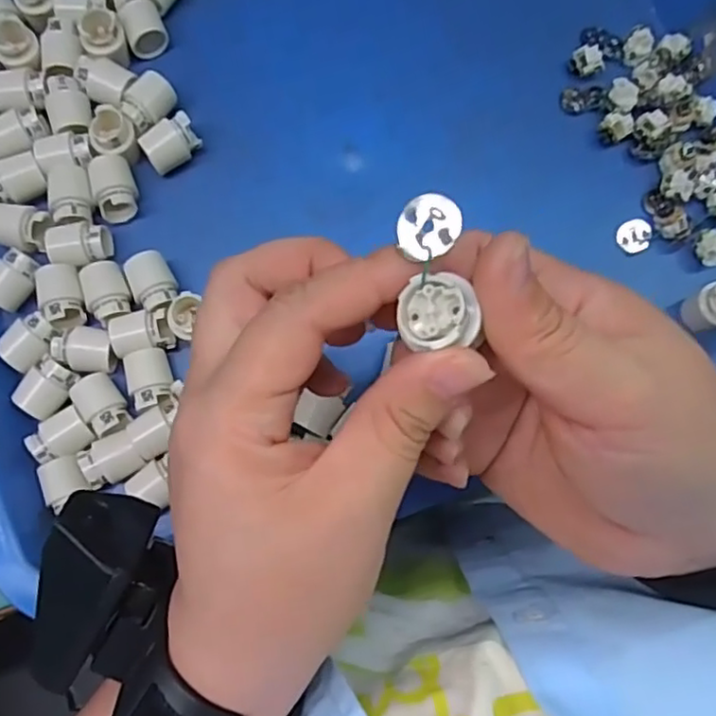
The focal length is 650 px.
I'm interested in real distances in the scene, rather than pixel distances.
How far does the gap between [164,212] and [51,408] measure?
0.364 ft

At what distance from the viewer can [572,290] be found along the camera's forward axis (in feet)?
0.62

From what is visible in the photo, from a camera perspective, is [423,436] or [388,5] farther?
[388,5]

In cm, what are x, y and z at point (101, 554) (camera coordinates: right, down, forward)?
(-7.4, 5.7, 17.8)

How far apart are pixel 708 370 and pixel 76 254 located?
26.4 cm

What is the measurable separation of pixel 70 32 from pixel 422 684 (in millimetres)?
336

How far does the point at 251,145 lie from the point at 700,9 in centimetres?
24.6

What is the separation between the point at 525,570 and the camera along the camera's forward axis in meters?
0.27

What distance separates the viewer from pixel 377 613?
26.3cm

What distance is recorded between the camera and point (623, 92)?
35.7cm

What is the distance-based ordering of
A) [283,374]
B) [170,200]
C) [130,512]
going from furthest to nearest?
1. [170,200]
2. [130,512]
3. [283,374]

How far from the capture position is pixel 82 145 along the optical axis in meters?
0.31

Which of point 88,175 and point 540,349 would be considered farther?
point 88,175

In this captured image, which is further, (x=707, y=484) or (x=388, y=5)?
(x=388, y=5)

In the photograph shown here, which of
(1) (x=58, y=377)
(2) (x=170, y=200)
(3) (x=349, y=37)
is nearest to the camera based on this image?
(1) (x=58, y=377)

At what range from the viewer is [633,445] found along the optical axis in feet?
0.55

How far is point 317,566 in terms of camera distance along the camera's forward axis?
158 mm

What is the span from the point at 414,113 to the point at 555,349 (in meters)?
0.23

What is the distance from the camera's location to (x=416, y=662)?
212mm

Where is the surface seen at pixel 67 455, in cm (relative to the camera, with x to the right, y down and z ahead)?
(-13.2, 4.4, 28.4)

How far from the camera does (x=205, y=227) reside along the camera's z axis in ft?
1.07

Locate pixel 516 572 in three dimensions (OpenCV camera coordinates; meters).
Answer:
(0.065, 0.089, 0.267)
